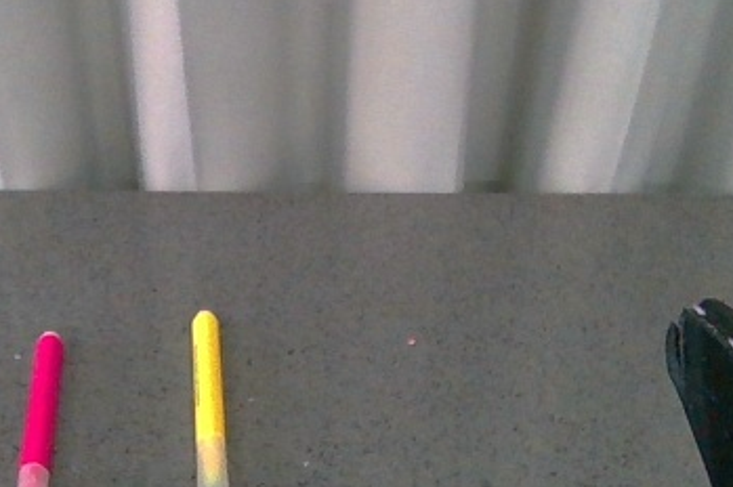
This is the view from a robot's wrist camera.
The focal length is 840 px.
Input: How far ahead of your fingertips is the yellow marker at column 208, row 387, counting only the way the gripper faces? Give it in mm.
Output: 255
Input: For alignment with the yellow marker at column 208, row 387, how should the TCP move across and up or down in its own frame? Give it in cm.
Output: 3.1 left, then 28.3 down
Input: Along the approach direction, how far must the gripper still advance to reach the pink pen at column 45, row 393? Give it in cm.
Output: 25.0
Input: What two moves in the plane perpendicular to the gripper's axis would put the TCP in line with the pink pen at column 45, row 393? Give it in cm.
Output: 12.1 left, then 28.2 down
